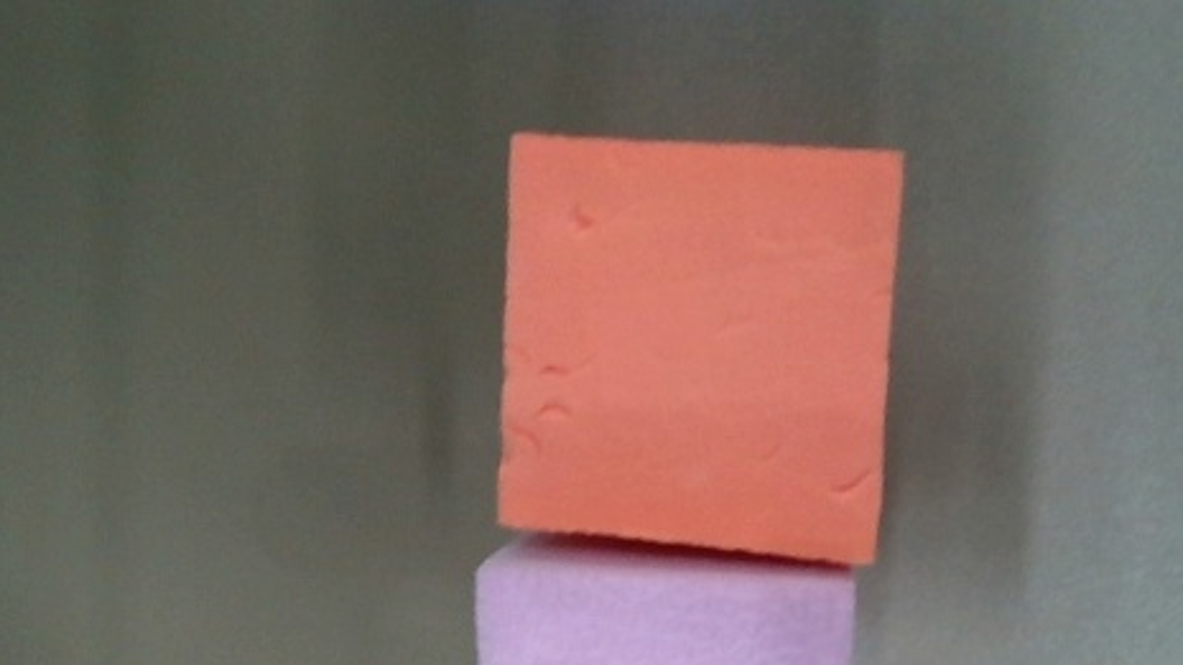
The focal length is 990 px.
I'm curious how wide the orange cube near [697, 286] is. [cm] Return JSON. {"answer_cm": 6}
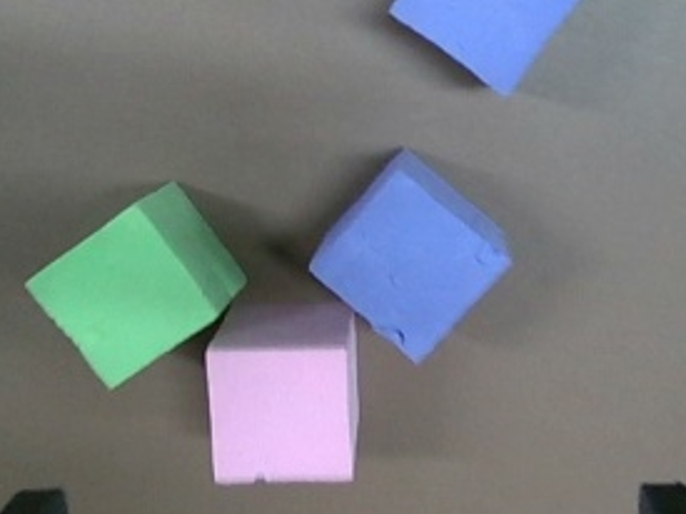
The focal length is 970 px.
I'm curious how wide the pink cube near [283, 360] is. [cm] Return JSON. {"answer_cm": 6}
